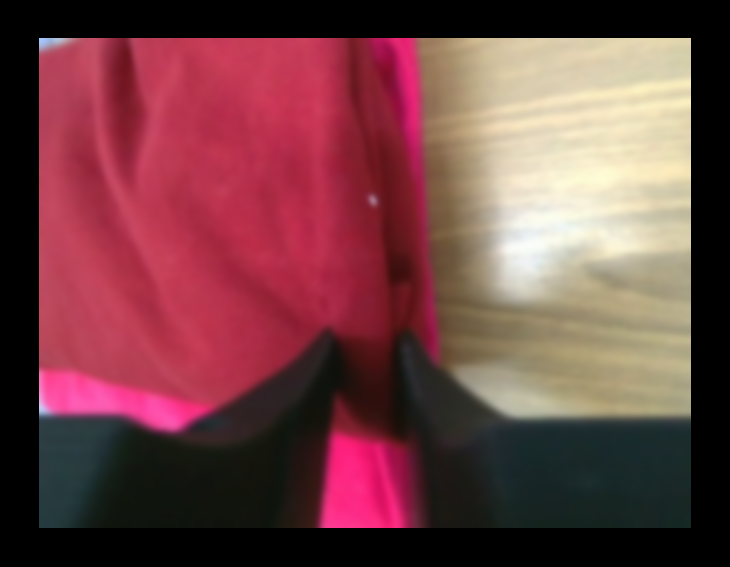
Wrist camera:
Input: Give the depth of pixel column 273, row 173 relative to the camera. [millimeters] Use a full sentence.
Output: The range from the camera to pixel column 273, row 173 is 153 millimeters.
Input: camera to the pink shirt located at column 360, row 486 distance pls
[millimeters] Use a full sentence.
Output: In this image, the depth of the pink shirt located at column 360, row 486 is roughly 172 millimeters.
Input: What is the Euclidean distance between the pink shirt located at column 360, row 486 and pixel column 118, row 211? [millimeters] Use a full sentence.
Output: The 3D distance between the pink shirt located at column 360, row 486 and pixel column 118, row 211 comes to 147 millimeters.
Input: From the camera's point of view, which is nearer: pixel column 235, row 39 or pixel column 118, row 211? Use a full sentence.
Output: Of pixel column 235, row 39 and pixel column 118, row 211, the one in front from the camera's view is pixel column 235, row 39.
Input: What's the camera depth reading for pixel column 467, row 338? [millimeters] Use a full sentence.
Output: The range from the camera to pixel column 467, row 338 is 172 millimeters.
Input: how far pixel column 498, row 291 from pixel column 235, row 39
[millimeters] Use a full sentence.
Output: The distance separating pixel column 498, row 291 and pixel column 235, row 39 is roughly 128 millimeters.
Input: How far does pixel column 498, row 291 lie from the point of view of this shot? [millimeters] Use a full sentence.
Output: The z-distance from the camera to pixel column 498, row 291 is 163 millimeters.
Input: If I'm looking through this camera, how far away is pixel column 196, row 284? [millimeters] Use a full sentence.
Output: The distance from the camera to pixel column 196, row 284 is 168 millimeters.
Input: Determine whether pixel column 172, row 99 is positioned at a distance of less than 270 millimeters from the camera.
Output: Yep
